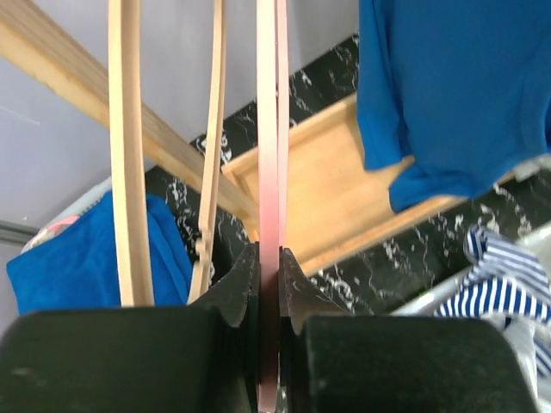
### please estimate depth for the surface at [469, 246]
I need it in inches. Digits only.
15.8

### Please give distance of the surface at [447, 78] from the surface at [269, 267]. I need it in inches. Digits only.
13.1

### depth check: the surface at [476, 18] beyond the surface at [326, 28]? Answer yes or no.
No.

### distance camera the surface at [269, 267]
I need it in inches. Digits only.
4.4

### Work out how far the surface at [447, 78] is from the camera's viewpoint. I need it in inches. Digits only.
13.6

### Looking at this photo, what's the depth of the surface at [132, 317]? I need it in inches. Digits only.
1.3

